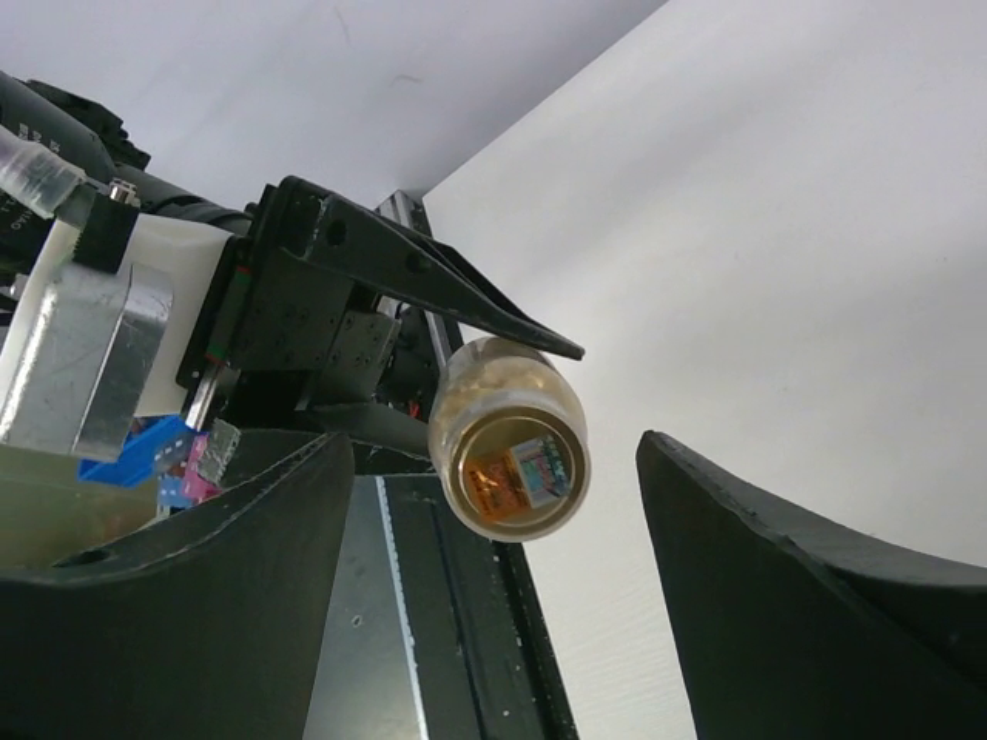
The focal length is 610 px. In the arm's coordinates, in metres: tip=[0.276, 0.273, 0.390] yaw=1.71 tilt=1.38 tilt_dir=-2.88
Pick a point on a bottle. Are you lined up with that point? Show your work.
Bottle: at (509, 454)
Going straight down, the gripper lands at: (527, 458)
Error right in the image ≈ -0.005 m
Error up in the image ≈ 0.002 m
Image right, in the arm's axes = (cos(yaw), sin(yaw)) = (cos(1.71), sin(1.71)) = (-0.139, 0.990)
Image up, in the arm's axes = (-sin(yaw), cos(yaw)) = (-0.990, -0.139)
Move = error right × image right + error up × image up = -0.005 × (-0.139, 0.990) + 0.002 × (-0.990, -0.139) = (-0.001, -0.005) m
Target = tip + move = (0.276, 0.273) + (-0.001, -0.005) = (0.275, 0.268) m
Length of the move = √((-0.001)² + (-0.005)²) = 0.005 m
Lined up (within 0.02 m)? 0.005 < 0.02, so yes
